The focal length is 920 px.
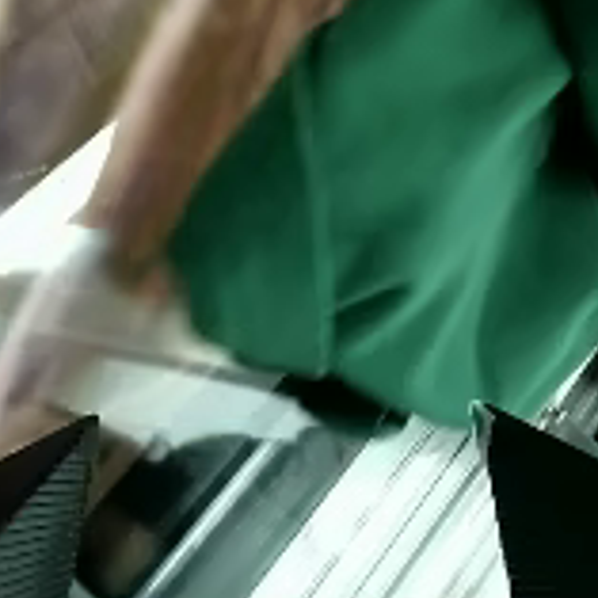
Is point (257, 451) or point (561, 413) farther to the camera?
point (561, 413)

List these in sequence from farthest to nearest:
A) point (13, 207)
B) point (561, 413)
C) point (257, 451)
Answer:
point (561, 413) → point (257, 451) → point (13, 207)

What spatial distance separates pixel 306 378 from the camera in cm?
27.6

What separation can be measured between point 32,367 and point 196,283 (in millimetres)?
46

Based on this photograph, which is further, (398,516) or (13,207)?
(398,516)

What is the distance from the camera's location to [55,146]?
19.3 cm

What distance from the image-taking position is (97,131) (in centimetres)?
19.9

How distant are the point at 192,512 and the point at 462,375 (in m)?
0.113

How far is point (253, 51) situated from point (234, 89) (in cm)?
1.0

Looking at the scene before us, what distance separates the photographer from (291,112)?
8.65 inches

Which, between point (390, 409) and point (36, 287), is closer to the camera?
point (36, 287)

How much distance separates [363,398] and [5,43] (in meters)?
0.168

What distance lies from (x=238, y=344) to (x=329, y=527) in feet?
0.368

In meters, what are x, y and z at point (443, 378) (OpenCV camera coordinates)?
(0.050, 0.028, 0.317)

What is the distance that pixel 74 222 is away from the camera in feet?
0.672

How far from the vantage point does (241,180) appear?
22.4cm

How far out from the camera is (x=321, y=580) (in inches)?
13.38

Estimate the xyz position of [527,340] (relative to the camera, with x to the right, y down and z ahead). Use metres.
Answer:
(0.086, 0.016, 0.347)

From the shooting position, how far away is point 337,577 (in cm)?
35.0

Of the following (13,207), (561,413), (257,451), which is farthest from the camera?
(561,413)

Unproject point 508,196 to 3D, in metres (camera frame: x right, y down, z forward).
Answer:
(0.069, -0.034, 0.301)

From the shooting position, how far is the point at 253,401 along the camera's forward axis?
0.859ft

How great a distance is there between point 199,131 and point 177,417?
83 millimetres
